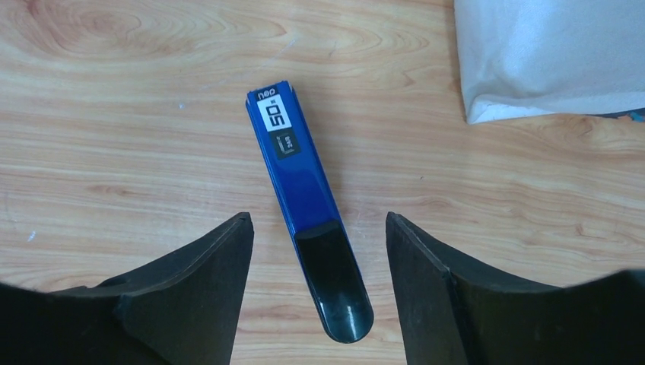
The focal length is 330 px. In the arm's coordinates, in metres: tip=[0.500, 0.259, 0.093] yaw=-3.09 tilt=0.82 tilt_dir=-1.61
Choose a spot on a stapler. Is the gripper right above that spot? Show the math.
Stapler: at (303, 182)
Where the gripper would land: (304, 212)
Error right in the image ≈ -0.001 m
Error up in the image ≈ 0.015 m
Image right, in the arm's axes = (cos(yaw), sin(yaw)) = (cos(-3.09), sin(-3.09)) = (-0.999, -0.052)
Image up, in the arm's axes = (-sin(yaw), cos(yaw)) = (0.052, -0.999)
Move = error right × image right + error up × image up = -0.001 × (-0.999, -0.052) + 0.015 × (0.052, -0.999) = (0.002, -0.015) m
Target = tip + move = (0.500, 0.259) + (0.002, -0.015) = (0.502, 0.244) m
Length of the move = √(0.002² + (-0.015)²) = 0.015 m
Lined up (within 0.02 m)? 0.015 < 0.02, so yes
